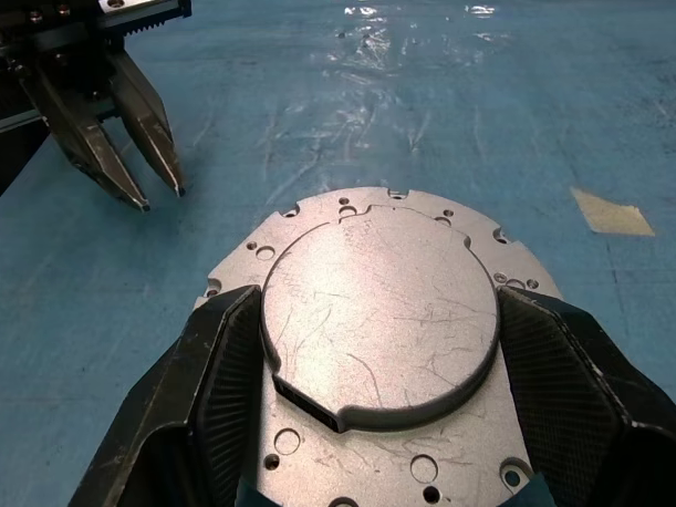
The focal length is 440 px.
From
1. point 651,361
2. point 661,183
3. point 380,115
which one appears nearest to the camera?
point 651,361

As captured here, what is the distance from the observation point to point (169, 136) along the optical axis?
0.593 ft

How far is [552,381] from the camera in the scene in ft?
0.25

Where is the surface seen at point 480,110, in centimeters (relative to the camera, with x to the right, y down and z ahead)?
(8.1, -8.2, 24.9)

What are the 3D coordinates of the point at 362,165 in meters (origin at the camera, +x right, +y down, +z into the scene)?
(0.012, -0.043, 0.217)

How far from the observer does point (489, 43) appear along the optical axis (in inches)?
12.00

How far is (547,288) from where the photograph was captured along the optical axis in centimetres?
10.9

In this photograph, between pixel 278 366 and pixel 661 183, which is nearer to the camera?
pixel 278 366

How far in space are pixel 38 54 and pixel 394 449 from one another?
0.19 meters

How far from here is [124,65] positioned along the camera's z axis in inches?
7.33

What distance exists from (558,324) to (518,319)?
0.01 m

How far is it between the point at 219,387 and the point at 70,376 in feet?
0.36

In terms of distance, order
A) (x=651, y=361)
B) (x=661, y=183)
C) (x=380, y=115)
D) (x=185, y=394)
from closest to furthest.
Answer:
(x=185, y=394) < (x=651, y=361) < (x=661, y=183) < (x=380, y=115)

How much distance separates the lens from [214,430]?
67 millimetres

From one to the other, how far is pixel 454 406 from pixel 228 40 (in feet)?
1.05

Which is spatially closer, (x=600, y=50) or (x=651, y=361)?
(x=651, y=361)

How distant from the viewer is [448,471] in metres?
0.08

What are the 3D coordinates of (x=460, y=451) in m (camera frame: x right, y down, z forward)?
(0.023, 0.036, 0.081)

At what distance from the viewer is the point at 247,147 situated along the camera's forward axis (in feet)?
0.76

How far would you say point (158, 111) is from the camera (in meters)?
0.18

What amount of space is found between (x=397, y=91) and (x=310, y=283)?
0.20 meters

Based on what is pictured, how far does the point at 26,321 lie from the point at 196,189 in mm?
89

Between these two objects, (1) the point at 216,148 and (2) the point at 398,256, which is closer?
(2) the point at 398,256
